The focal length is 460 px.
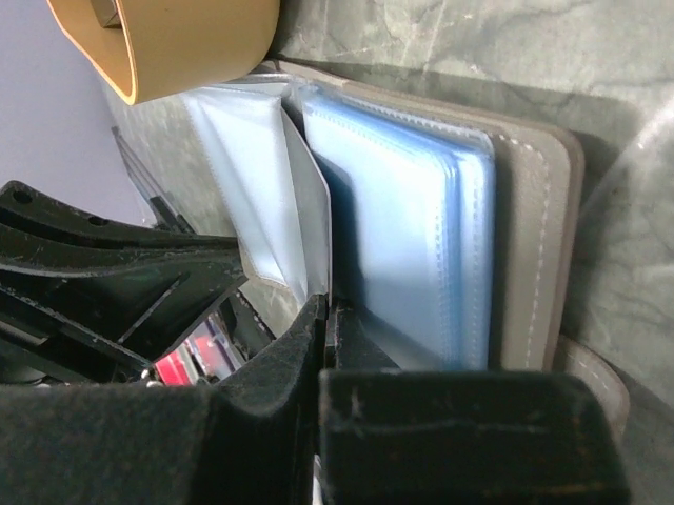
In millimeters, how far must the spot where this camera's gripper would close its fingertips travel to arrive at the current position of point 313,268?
15

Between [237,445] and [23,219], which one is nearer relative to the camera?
[237,445]

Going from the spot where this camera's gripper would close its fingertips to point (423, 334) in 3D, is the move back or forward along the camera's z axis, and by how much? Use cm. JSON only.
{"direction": "back", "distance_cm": 4.2}

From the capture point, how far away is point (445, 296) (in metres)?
0.095

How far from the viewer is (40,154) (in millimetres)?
593

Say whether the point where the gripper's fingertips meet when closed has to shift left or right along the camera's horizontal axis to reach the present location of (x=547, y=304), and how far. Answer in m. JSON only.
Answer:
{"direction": "right", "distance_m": 0.038}

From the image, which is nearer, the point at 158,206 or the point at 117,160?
the point at 158,206

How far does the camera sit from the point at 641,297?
6.9 centimetres

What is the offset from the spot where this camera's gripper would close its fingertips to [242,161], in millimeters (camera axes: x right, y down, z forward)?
(-34, -52, 22)

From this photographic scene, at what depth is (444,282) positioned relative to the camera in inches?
3.70

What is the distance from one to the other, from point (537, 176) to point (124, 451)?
6.7 centimetres

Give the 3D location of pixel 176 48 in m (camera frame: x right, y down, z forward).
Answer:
(-0.038, -0.048, 0.108)

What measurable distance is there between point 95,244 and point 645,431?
0.222 meters

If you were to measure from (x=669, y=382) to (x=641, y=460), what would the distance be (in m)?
0.020

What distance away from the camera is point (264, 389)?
75 millimetres

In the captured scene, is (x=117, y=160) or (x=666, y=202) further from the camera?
(x=117, y=160)

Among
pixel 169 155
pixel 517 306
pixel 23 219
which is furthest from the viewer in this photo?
pixel 169 155

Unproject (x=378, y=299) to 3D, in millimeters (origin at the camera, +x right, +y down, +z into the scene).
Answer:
(11, 12, 120)

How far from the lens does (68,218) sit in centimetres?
22.0

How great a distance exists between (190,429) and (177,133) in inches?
11.98

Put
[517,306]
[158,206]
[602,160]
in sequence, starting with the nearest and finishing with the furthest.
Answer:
[602,160] < [517,306] < [158,206]

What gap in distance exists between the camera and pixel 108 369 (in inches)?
9.06

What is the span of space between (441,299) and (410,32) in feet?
0.179

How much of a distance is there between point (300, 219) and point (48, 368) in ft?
0.491

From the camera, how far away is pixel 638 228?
65mm

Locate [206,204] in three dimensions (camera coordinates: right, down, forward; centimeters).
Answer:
(-8.9, -3.3, 31.7)

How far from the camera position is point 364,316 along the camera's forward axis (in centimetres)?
13.1
